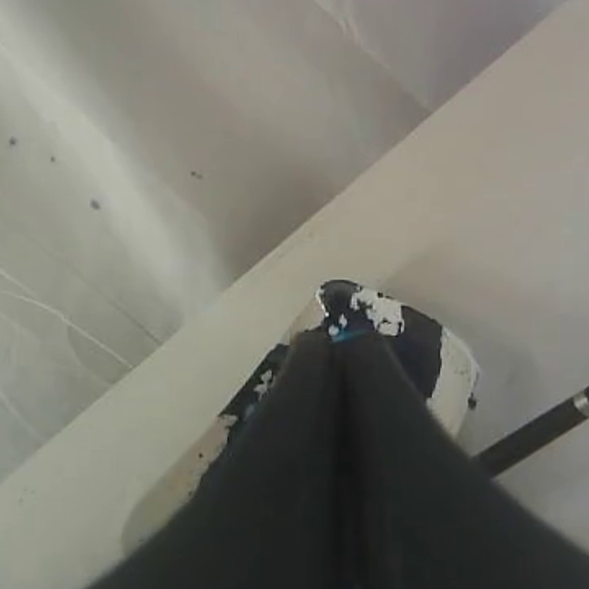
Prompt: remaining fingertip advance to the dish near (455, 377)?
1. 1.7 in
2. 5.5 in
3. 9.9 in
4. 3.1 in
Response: 3

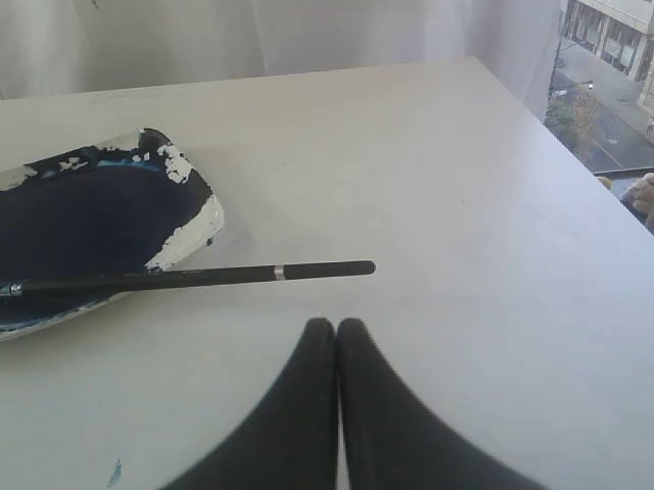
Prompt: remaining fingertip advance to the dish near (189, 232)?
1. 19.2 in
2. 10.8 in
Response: 2

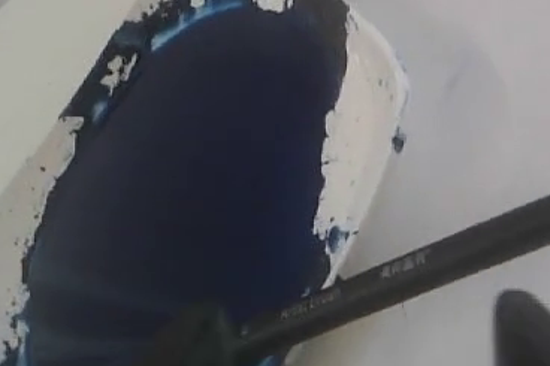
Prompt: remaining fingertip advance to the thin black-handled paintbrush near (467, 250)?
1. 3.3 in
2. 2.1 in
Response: 2

